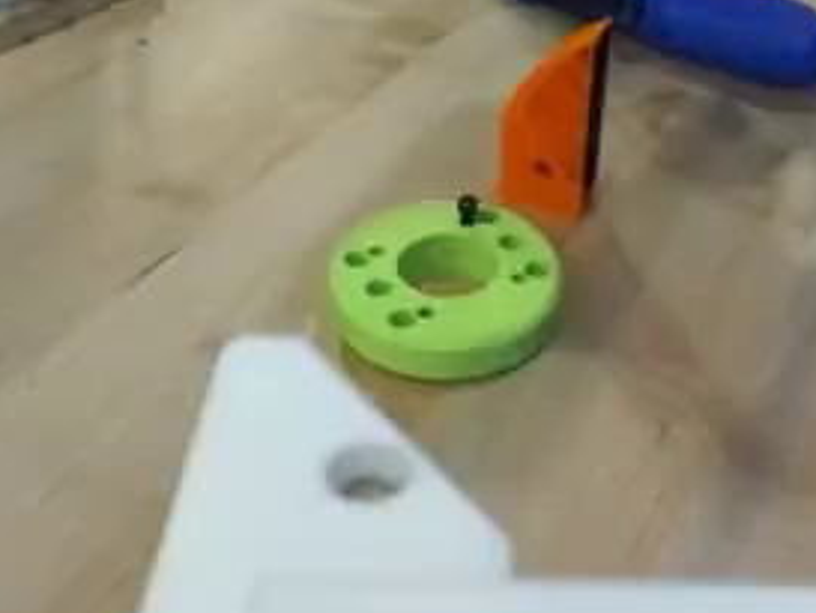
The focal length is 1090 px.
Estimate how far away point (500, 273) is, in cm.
41.3
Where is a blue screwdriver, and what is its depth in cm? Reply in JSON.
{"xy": [739, 28], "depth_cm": 55.5}
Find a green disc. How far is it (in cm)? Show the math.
Location: (446, 285)
Opposite edges: (330, 291), (560, 291)
Size in pixels = 560 - 330 = 230 px
Real size ≈ 8.5 cm
Distance from the camera = focal length × real size / size in pixels = 1090 × 8.5 / 230 = 40.3 cm
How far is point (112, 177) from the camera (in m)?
0.48
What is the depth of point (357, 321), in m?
0.39
